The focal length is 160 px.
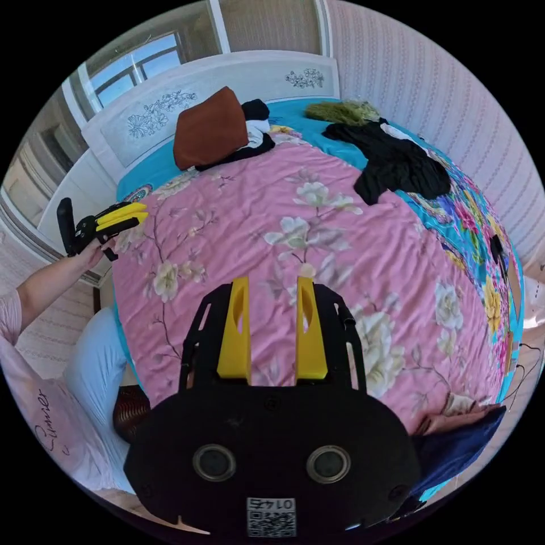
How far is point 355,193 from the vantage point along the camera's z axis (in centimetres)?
33.7

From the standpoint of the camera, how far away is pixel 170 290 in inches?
11.50

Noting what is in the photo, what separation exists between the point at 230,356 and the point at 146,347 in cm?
33.6

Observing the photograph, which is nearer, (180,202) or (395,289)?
(395,289)

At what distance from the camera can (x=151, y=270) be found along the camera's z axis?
12.41 inches

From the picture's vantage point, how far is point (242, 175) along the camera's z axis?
394mm

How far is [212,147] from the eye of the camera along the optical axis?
39.2 cm

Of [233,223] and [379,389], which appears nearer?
[379,389]

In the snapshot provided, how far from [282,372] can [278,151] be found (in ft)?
1.97

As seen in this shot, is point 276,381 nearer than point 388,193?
Yes

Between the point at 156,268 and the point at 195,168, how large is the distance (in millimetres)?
406

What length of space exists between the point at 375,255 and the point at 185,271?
389 millimetres

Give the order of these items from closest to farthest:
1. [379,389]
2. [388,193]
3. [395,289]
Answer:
[379,389]
[395,289]
[388,193]

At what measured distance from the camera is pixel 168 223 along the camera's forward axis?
358 mm

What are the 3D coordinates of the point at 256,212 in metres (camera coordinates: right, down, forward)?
(-0.041, -0.148, 0.339)

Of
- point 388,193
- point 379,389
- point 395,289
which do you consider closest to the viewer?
point 379,389

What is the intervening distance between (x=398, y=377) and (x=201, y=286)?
1.334ft

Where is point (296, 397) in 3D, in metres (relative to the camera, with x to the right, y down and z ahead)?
(0.007, 0.041, 0.046)

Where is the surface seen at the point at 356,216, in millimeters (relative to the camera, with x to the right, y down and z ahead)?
(181, -139, 310)

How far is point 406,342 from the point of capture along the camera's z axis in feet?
0.71

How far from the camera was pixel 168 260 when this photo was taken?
317 mm

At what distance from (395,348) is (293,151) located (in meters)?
0.59

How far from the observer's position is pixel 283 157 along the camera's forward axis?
0.41 m
